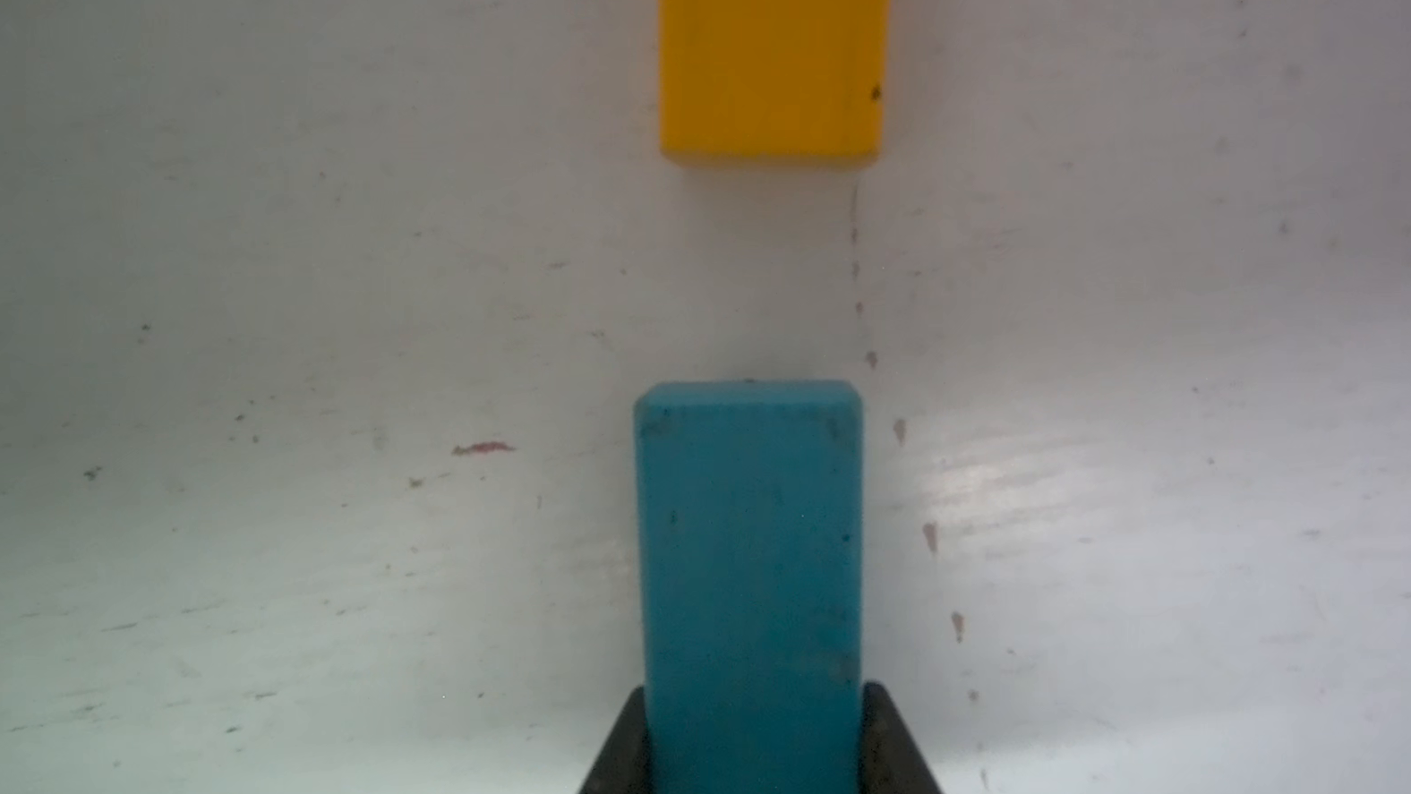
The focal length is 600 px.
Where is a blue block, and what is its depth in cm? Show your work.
Position in the image: (767, 781)
Opposite edges: (645, 651), (859, 651)
Apparent size = 859 - 645 = 214 px
Actual size ~ 2.8 cm
Depth = focal length * actual size / apparent size = 600 * 2.8 / 214 = 7.9 cm
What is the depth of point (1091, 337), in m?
0.09
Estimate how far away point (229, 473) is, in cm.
10.2
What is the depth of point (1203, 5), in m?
0.08
